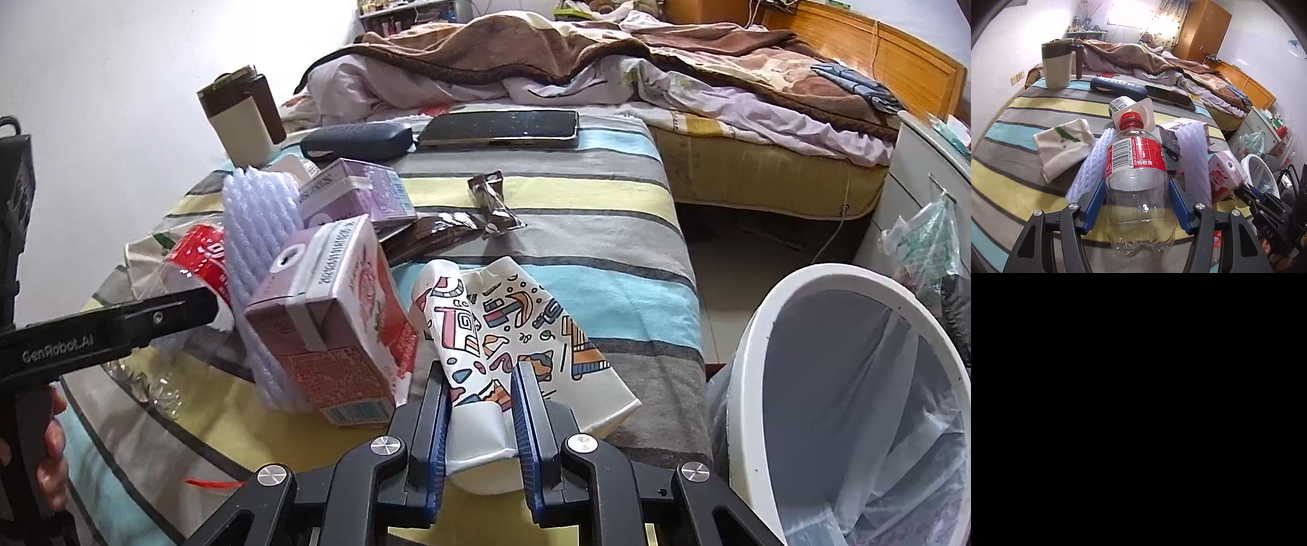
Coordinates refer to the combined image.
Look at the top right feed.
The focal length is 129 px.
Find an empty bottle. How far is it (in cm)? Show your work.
Position in the image: (1137, 168)
Edges: (1106, 187), (1168, 178)
Apparent size = sqrt((1168 - 1106)^2 + (187 - 178)^2) = 63 px
True size: about 5.4 cm
Distance = focal length * true size / apparent size = 129 * 5.4 / 63 = 11.1 cm
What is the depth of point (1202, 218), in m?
0.06
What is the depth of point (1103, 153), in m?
0.14
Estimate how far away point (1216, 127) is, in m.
0.33
